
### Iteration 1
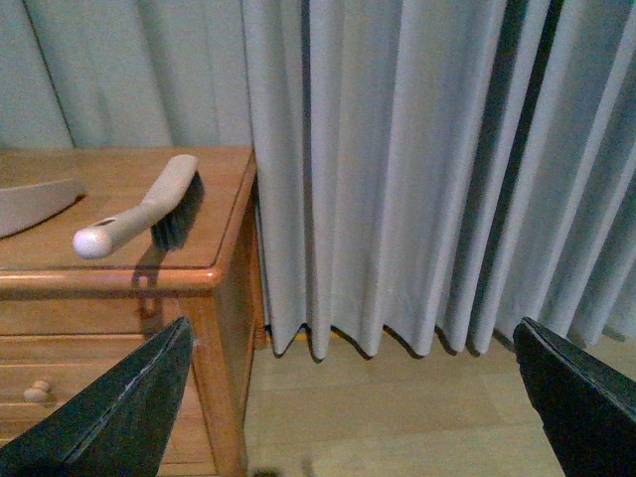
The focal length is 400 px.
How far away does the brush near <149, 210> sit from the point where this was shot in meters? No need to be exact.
0.37 m
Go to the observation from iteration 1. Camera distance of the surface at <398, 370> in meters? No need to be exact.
0.97 m
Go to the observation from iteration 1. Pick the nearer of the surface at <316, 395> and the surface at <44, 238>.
the surface at <44, 238>

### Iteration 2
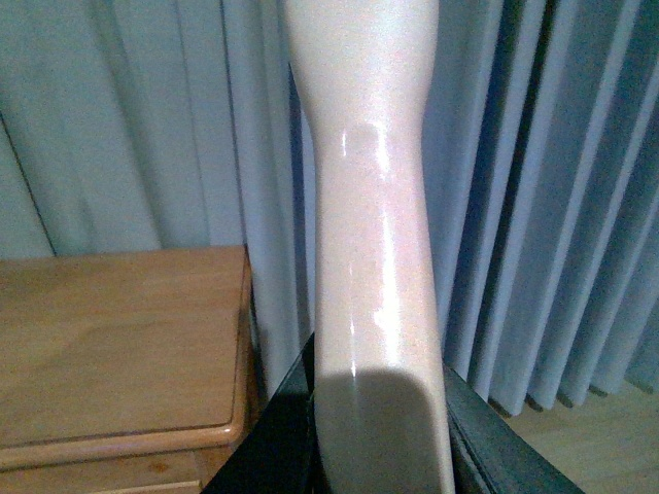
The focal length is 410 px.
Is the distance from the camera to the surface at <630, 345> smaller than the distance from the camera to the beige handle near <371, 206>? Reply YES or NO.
NO
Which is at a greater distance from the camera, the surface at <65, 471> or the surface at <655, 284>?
the surface at <655, 284>
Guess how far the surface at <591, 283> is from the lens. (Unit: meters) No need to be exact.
0.92 m
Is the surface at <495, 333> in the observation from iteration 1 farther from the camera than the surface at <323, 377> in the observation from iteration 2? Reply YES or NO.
YES
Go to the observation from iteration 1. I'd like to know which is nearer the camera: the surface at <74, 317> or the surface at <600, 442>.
the surface at <600, 442>

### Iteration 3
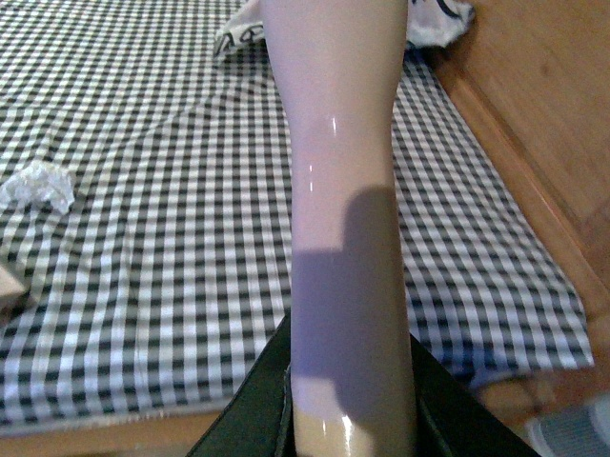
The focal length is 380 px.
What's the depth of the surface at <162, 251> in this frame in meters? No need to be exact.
0.42 m
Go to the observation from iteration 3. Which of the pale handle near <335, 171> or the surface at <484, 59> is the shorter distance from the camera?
the pale handle near <335, 171>
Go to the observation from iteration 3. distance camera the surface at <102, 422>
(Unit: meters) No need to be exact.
0.33 m
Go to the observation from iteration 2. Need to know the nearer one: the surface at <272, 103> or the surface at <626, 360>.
the surface at <272, 103>
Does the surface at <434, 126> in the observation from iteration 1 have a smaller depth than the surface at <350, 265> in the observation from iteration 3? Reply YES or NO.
NO
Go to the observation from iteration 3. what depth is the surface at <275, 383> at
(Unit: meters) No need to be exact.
0.07 m
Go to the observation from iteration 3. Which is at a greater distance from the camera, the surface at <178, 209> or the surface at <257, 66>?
the surface at <257, 66>
